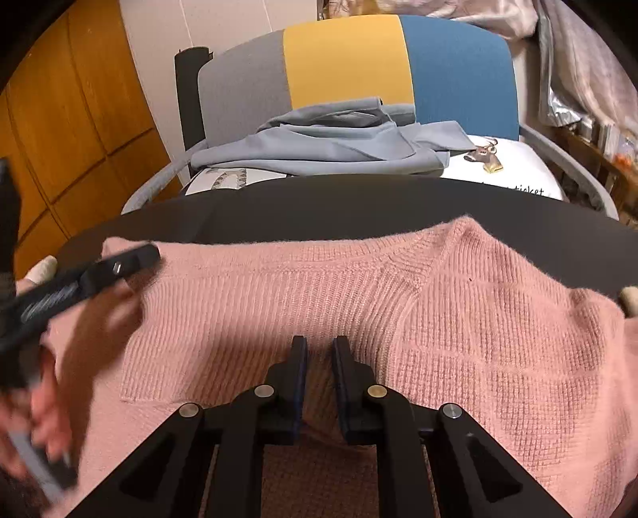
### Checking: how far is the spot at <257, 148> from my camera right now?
0.570 m

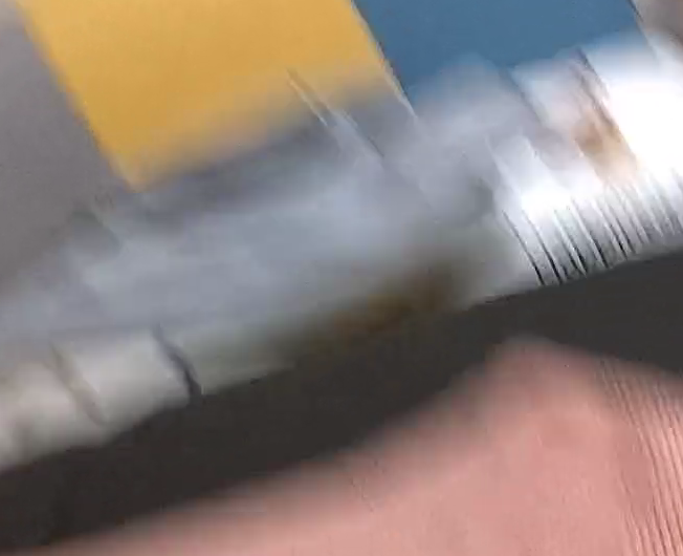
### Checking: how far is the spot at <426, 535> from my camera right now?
0.155 m

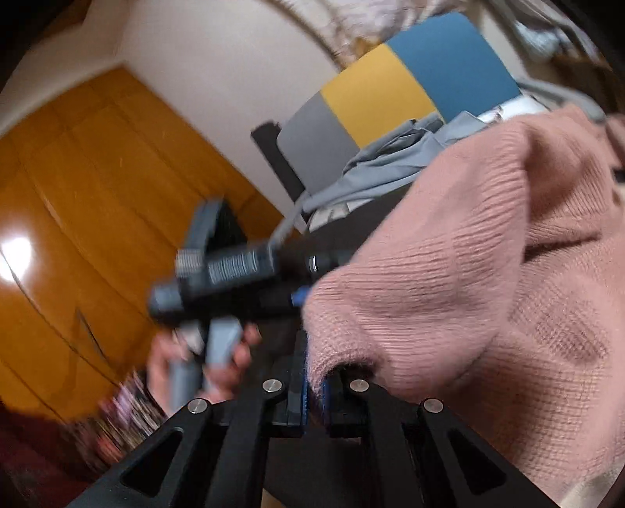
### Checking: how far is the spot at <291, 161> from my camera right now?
1.165 m

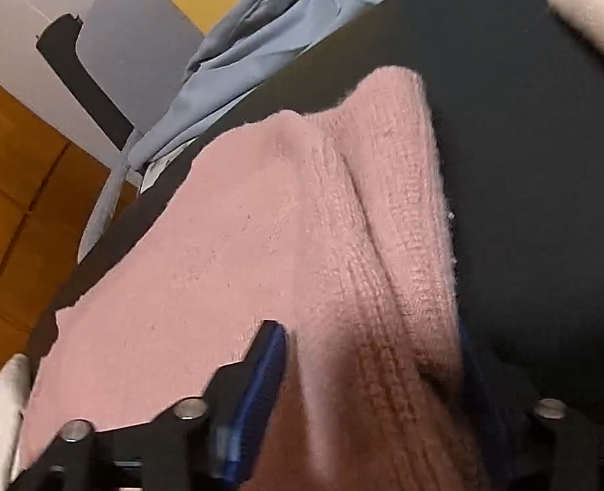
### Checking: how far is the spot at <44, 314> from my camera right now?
0.810 m

